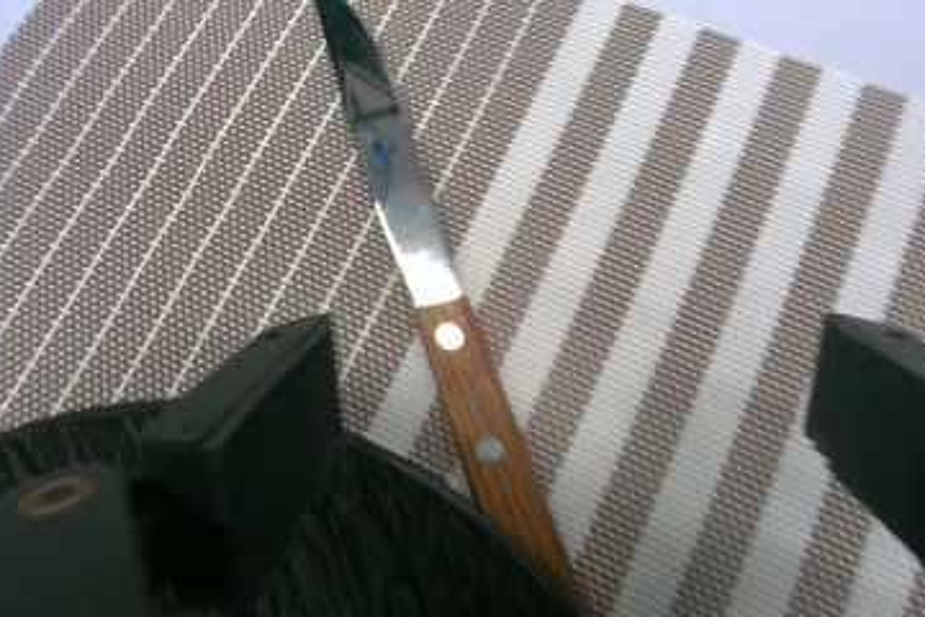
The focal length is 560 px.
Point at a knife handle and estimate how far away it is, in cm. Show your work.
Position in the image: (497, 461)
Edge pixels: (466, 469), (526, 447)
Size in pixels = sqrt((526 - 466)**2 + (469 - 447)**2) = 64 px
True size ~ 1.4 cm
Depth = focal length * true size / size in pixels = 560 * 1.4 / 64 = 12.2 cm
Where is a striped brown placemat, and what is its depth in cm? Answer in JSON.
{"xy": [700, 194], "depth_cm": 14.2}
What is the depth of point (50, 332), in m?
0.144
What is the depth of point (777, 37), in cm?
15.2
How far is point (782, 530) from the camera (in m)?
0.124
